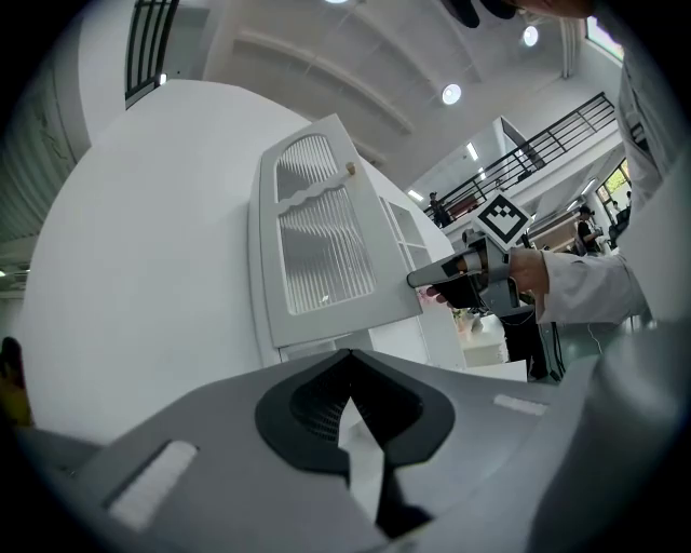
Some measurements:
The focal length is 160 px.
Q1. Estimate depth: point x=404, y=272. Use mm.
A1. I'd estimate 257 millimeters.

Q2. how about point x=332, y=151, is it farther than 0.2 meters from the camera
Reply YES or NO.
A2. YES

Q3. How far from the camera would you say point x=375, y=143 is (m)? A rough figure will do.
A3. I'd estimate 3.98 meters.

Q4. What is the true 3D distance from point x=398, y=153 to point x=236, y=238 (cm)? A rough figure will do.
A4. 549 centimeters

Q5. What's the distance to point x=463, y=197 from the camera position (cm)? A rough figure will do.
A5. About 371 centimeters from the camera.

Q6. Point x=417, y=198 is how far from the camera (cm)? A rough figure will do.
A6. It's about 535 centimeters away.

